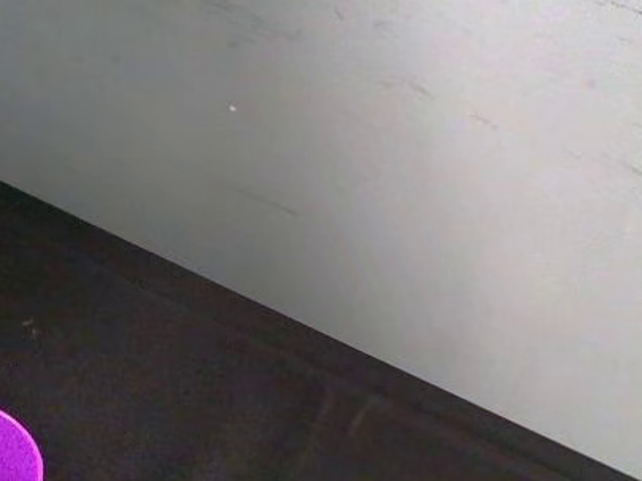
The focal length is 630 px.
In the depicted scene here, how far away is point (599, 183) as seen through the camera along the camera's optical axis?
2.005ft

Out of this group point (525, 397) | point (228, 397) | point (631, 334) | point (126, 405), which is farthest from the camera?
point (525, 397)

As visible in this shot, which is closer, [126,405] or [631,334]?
[126,405]

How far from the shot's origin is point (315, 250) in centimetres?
73.5

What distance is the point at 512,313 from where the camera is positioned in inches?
26.78

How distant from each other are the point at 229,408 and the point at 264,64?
0.453 m

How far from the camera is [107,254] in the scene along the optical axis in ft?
1.407

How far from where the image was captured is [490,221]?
0.658 metres

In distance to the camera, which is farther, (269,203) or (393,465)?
(269,203)

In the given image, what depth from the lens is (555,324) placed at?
0.669 m

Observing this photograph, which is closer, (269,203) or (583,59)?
(583,59)

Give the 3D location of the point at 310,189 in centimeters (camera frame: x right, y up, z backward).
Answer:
(-1.1, 5.7, -71.3)

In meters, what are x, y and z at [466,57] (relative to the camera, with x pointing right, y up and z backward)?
(0.142, 0.177, -0.618)

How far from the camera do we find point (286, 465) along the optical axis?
30.6 cm

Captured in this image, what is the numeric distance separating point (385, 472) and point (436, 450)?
4.2cm

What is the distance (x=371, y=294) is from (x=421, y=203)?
12.6cm

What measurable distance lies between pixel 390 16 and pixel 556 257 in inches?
11.72

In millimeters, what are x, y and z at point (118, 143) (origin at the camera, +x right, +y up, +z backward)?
(-249, 118, -779)

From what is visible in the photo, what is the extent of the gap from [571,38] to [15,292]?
0.512 metres

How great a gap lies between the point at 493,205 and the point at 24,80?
1.942 feet

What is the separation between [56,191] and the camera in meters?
0.835

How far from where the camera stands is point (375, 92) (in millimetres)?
656

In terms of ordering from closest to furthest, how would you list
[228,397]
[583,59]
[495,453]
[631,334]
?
[228,397], [495,453], [583,59], [631,334]
